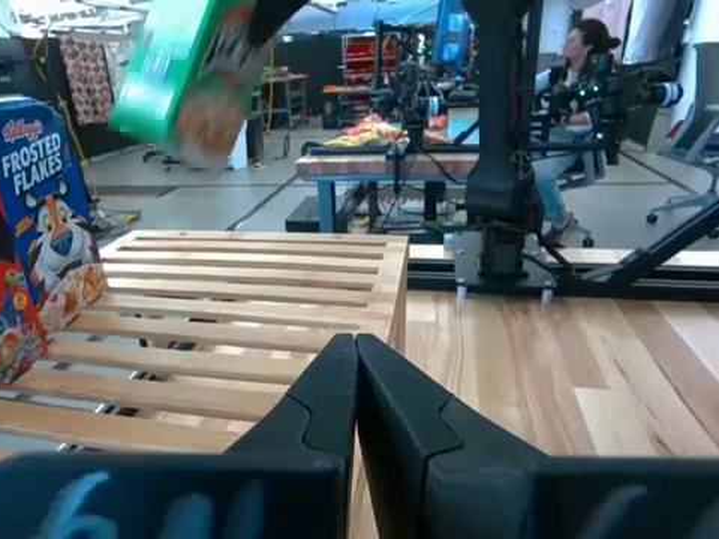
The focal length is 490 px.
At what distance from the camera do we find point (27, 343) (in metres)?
0.222

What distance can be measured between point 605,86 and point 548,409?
1425 mm

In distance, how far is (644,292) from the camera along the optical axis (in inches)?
25.50

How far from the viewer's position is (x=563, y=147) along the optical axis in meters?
1.647

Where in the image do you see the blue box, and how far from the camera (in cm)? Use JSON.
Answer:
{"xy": [42, 189], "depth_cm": 24.3}

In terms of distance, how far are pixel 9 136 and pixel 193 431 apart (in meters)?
0.169

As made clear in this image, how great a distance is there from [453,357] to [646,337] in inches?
8.57

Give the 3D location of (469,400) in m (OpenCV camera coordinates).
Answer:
(0.102, 0.123, 0.466)

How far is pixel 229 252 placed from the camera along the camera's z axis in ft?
1.233

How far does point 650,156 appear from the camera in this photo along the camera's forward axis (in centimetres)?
461.7

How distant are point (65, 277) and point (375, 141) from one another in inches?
65.14

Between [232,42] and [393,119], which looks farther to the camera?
[393,119]

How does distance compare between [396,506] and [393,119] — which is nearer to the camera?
[396,506]

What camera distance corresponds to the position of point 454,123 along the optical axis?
1842 mm

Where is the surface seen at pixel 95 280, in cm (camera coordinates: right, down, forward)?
(-16.7, 0.7, 29.1)

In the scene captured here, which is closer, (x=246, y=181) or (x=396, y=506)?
(x=396, y=506)

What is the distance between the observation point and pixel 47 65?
3438mm

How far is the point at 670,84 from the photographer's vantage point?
4.479ft
